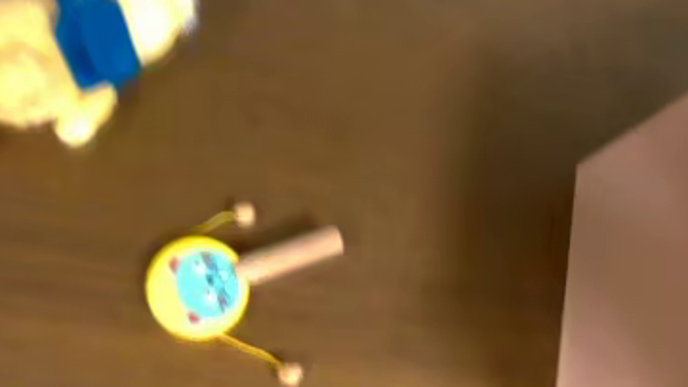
Query: How far is pixel <317, 262> from me, looking through this camera?
Result: 0.334 m
Query: Say whether pixel <73, 304> is located less than 0.1 m from the camera that shot this. (yes/no)
Result: no
Query: How far away does pixel <317, 183> sit from the point where this was shot?
Result: 0.351 m
Query: Measure how far pixel <48, 65> and pixel <317, 262> are from each other.
Result: 0.164 m
Query: How far back from the lens is pixel <48, 65>?
Result: 0.279 m
